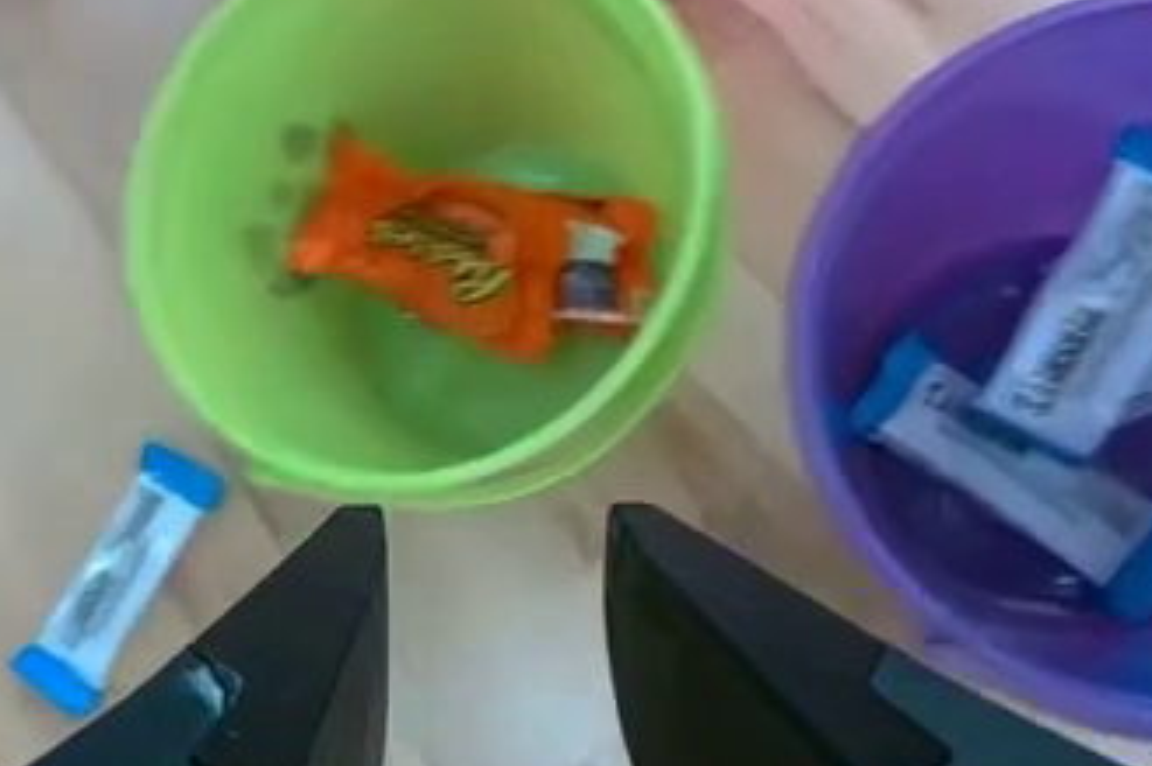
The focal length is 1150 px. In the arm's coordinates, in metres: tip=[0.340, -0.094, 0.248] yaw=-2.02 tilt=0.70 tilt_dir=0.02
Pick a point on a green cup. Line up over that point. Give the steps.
Green cup: pixel (446, 26)
Spot straight below the gripper: (754, 638)
Offset right in the image ≈ -0.065 m
Offset up in the image ≈ 0.167 m
Image right, in the arm's axes = (cos(yaw), sin(yaw)) = (cos(-2.02), sin(-2.02)) = (-0.434, -0.901)
Image up, in the arm's axes = (-sin(yaw), cos(yaw)) = (0.901, -0.434)
Move = offset right × image right + offset up × image up = -0.065 × (-0.434, -0.901) + 0.167 × (0.901, -0.434) = (0.179, -0.014) m
Goal = tip + move = (0.340, -0.094) + (0.179, -0.014) = (0.519, -0.108) m
Length of the move = √(0.179² + (-0.014)²) = 0.180 m
Lined up to begin with (within 0.02 m)? 0.180 ≥ 0.02, so no
